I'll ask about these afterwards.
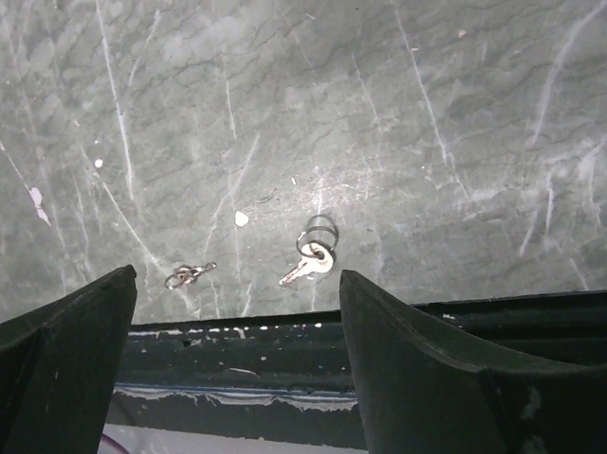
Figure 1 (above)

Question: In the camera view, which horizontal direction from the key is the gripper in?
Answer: Left.

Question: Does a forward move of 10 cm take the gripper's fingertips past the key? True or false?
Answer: True.

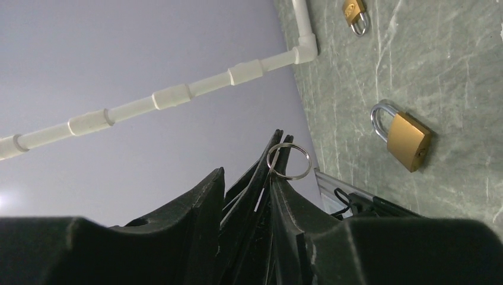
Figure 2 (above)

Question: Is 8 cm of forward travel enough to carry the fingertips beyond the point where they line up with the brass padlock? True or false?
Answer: False.

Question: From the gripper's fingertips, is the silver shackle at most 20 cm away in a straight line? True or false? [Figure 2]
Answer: False.

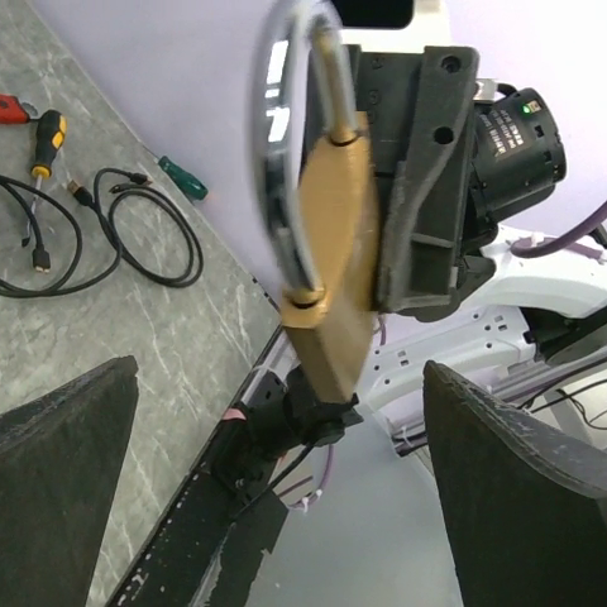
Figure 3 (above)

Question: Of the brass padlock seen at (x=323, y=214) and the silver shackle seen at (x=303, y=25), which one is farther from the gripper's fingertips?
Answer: The silver shackle.

